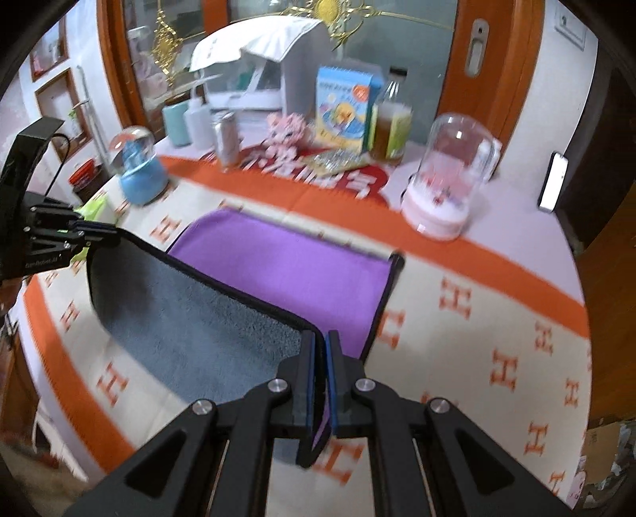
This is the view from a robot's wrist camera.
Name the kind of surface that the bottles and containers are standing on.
A cloth-covered tabletop

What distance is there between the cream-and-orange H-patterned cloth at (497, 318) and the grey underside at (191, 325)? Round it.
approximately 35 cm

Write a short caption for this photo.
Robot gripper over a folded purple-and-grey cloth

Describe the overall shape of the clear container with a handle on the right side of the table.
Rounded, like a jug

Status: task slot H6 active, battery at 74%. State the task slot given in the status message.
The active task slot is H6.

